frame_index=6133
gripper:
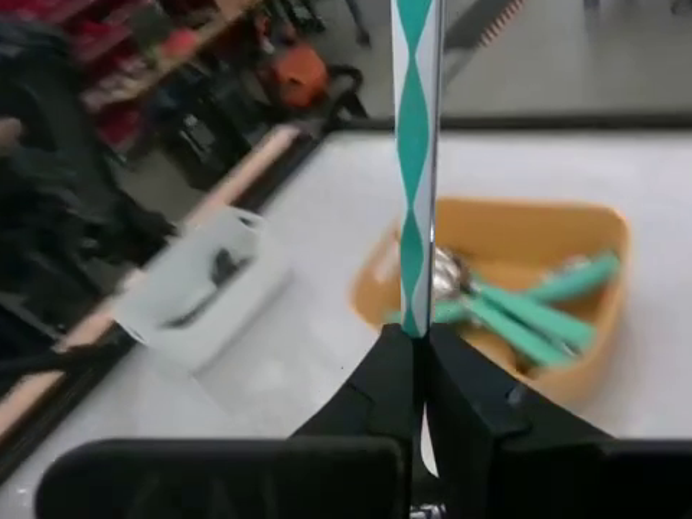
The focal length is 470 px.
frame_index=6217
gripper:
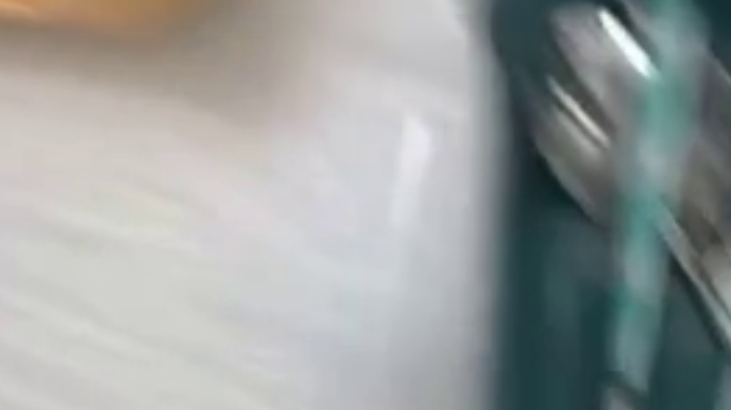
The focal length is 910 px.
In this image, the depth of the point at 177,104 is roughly 27.2 cm.
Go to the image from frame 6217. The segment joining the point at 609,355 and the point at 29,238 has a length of 17.6 cm.
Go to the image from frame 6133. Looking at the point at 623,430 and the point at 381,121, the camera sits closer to the point at 623,430.
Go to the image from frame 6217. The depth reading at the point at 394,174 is 25.9 cm.
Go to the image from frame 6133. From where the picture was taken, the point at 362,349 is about 46.0 cm away.
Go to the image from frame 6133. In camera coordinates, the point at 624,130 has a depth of 49.5 cm.
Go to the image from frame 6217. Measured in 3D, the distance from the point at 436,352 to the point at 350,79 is 8.2 cm.
